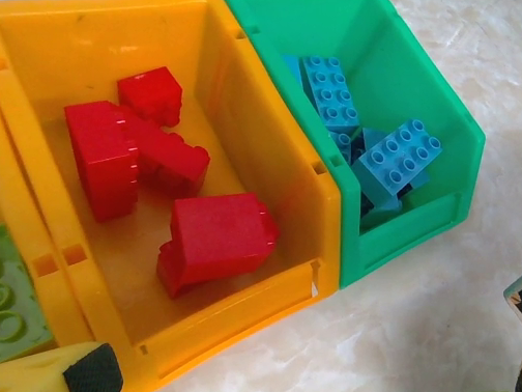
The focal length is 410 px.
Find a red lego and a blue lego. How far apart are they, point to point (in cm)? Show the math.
Red lego: pixel (152, 92), depth ≈ 23.7 cm
Blue lego: pixel (389, 165), depth ≈ 25.6 cm
Difference across the image ≈ 14.8 cm
Depth difference = 25.6 - 23.7 = 1.9 cm
Distance = sqrt(difference across the image^2 + depth difference^2) = sqrt(14.8^2 + 1.9^2) = 14.9 cm
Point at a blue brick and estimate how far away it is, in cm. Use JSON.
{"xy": [344, 137], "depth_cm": 29.0}
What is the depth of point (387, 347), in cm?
26.5
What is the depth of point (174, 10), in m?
0.216
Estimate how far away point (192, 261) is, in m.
0.174
